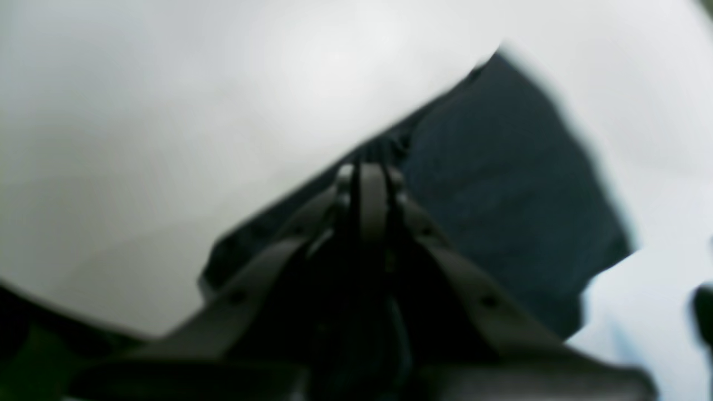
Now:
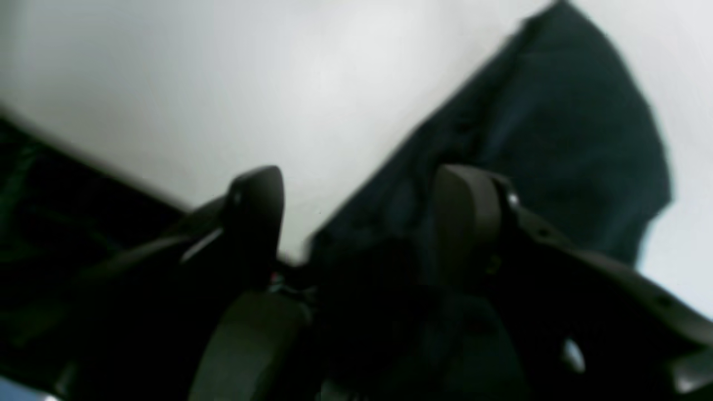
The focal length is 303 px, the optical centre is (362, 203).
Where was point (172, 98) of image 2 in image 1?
[23, 185]
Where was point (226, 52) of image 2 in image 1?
[91, 122]
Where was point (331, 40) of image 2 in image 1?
[223, 95]
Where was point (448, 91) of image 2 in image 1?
[366, 135]
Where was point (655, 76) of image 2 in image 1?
[583, 94]
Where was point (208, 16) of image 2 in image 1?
[66, 84]
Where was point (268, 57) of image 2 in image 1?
[145, 122]
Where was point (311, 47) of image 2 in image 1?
[199, 105]
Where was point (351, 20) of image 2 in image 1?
[246, 71]
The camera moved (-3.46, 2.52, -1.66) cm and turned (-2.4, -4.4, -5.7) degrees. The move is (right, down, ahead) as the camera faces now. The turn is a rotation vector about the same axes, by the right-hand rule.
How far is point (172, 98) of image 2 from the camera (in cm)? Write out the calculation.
In image 1: (23, 185)
Lens distortion: too large to triangulate
Estimated depth ≈ 14.7 cm
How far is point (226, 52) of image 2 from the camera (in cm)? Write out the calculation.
In image 1: (91, 122)
Lens distortion: small
With the camera's turn undone = (91, 122) rotated by (2.4, 4.4, 5.7) degrees = (136, 89)
Shift in x = 136 - 226 = -90 px
Pixels from centre = 136 - 362 = -226 px
Depth = (focal length * move right - pixels from centre * move ahead) / shift = (303 * (-3.46) - (-226) * (-1.66)) / (-90) = (-1048.38 - 375.16) / (-90) = -1423.54 / (-90) = 15.8 cm
